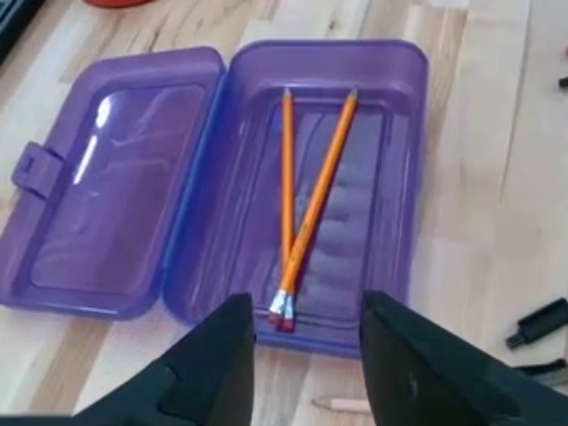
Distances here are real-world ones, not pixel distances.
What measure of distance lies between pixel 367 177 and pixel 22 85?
0.33 meters

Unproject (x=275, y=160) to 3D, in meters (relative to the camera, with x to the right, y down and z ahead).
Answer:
(-0.006, -0.037, 0.384)

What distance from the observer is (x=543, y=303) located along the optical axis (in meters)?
0.31

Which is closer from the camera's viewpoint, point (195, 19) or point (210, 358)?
point (210, 358)

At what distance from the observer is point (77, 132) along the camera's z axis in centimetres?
43.1

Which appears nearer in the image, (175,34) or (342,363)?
(342,363)

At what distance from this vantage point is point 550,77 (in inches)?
15.09

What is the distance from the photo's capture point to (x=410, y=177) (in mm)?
353

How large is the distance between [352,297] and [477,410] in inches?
10.46

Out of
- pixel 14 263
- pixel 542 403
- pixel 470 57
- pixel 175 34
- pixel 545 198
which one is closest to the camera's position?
pixel 542 403

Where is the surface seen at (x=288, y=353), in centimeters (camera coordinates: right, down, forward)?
(0.3, 8.3, 31.7)

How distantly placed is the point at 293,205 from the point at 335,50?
0.390 feet

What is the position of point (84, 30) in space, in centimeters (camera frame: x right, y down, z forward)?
(-18.7, -17.1, 49.9)

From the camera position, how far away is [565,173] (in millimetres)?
344

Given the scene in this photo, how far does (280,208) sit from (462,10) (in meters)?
0.22

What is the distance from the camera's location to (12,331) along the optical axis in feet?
1.16

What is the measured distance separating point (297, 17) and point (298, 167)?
0.15 metres

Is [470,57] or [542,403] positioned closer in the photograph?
[542,403]

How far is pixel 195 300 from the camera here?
1.119ft

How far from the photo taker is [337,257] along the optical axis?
0.34m

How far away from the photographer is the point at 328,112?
1.306 feet

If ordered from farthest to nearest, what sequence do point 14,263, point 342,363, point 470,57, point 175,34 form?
1. point 175,34
2. point 470,57
3. point 14,263
4. point 342,363

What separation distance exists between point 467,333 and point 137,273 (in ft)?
0.69
